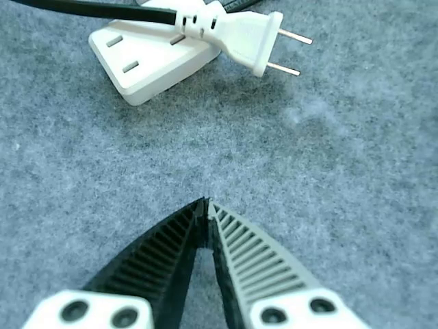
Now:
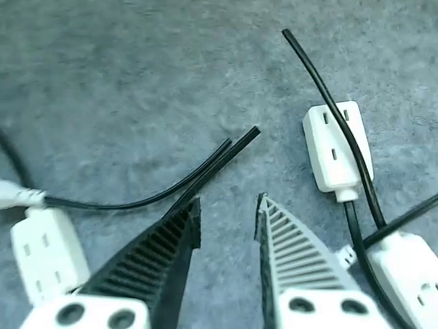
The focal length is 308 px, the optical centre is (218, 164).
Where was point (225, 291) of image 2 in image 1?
[365, 74]
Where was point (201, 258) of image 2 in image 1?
[348, 20]
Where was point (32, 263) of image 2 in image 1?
out of view
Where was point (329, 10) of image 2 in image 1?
out of view
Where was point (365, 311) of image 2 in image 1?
on the gripper
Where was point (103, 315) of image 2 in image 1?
on the gripper
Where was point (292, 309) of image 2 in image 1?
on the gripper
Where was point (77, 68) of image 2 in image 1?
out of view
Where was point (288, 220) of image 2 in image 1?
on the gripper
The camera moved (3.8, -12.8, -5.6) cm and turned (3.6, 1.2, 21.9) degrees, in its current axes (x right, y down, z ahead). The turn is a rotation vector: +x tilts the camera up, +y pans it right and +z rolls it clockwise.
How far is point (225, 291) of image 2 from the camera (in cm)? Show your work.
Same point in image 1: (365, 74)
Lens distortion: small
Corrected for the turn = (365, 74) rotated by (-3.6, -1.2, -21.9) degrees = (315, 49)
Disparity in y = 49 - 291 = -242 px
Pixels from centre = 49 - 164 = -115 px
Depth = (focal length * move down - pixels from centre * move ahead) / disparity = (308 * (-12.8) - (-115) * (-5.6)) / (-242) = (-3942.4 - 644) / (-242) = -4586.4 / (-242) = 19.0 cm
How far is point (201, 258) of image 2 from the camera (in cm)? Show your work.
Same point in image 1: (348, 20)
Lens distortion: small
Corrected for the turn = (348, 20) rotated by (-3.6, -1.2, -21.9) degrees = (280, 8)
Disparity in y = 8 - 258 = -250 px
Pixels from centre = 8 - 164 = -156 px
Depth = (focal length * move down - pixels from centre * move ahead) / disparity = (308 * (-12.8) - (-156) * (-5.6)) / (-250) = (-3942.4 - 873.6) / (-250) = -4816 / (-250) = 19.3 cm
